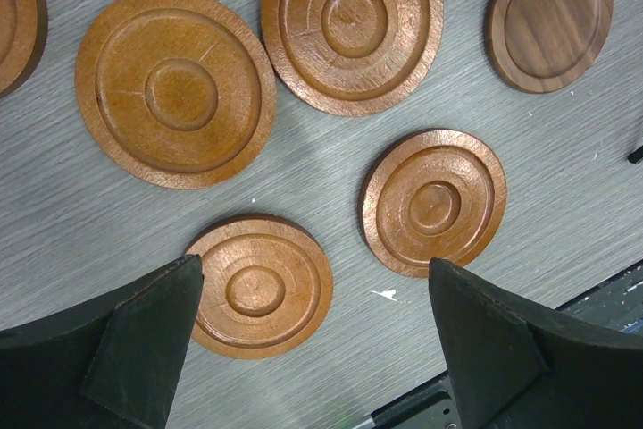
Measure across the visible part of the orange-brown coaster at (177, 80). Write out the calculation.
Actual size ≈ 10.8 cm
Edge pixels: (77, 94), (275, 94)
Apparent size = 275 − 77 = 198 px
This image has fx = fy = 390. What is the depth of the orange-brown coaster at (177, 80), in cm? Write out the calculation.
Distance = focal length × actual size / apparent size = 390 × 10.8 / 198 = 21.3 cm
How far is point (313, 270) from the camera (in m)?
0.270
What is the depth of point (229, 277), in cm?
26.0
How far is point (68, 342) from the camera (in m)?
0.071
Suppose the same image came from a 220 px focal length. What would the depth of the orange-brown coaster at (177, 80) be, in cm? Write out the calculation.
Distance = focal length × actual size / apparent size = 220 × 10.8 / 198 = 12.0 cm
